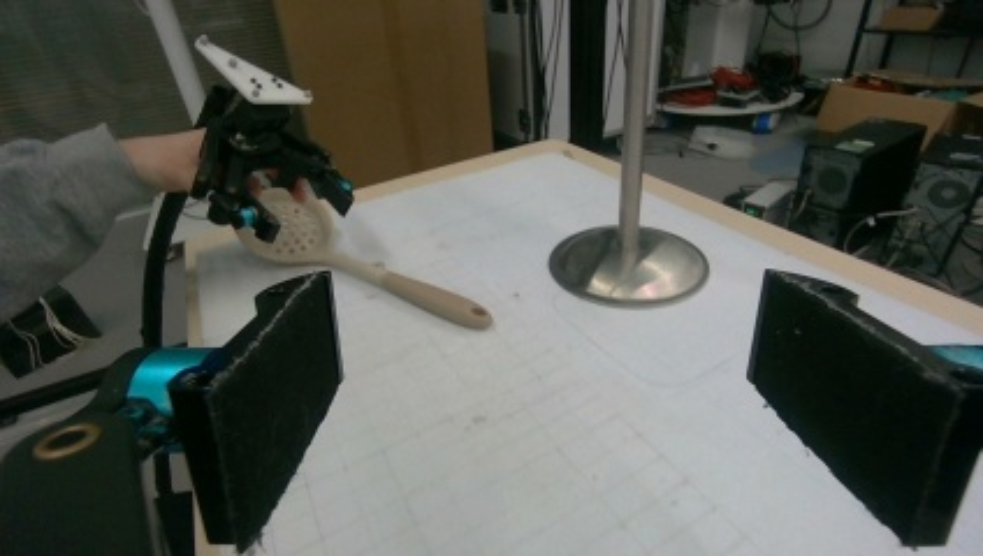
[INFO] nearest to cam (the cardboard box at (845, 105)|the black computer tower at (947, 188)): the black computer tower
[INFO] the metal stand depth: 466 mm
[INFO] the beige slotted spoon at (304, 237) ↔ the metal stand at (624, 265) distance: 317 mm
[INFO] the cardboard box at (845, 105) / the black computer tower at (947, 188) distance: 1270 mm
